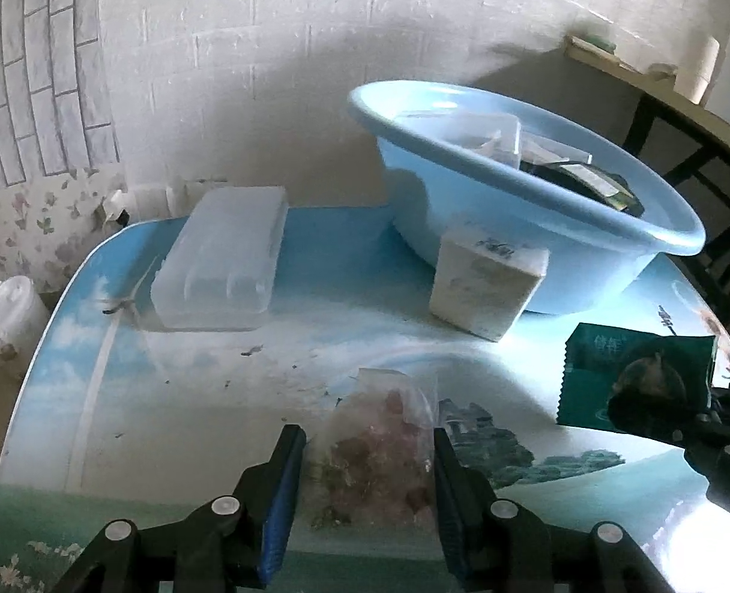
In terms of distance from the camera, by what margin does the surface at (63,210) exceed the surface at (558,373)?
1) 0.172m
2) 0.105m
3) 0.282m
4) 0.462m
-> 4)
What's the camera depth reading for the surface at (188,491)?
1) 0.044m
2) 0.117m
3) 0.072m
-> 2)
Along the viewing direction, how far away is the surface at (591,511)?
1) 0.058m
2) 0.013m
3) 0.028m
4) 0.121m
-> 4)
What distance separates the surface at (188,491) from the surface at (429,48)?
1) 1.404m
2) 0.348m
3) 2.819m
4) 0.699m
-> 4)
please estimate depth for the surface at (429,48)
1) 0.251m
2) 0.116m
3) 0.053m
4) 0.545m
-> 4)
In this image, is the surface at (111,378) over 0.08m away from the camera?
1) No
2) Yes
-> 2)
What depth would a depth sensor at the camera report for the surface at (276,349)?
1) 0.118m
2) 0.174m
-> 2)
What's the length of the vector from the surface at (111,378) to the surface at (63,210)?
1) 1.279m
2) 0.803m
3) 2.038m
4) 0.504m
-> 2)
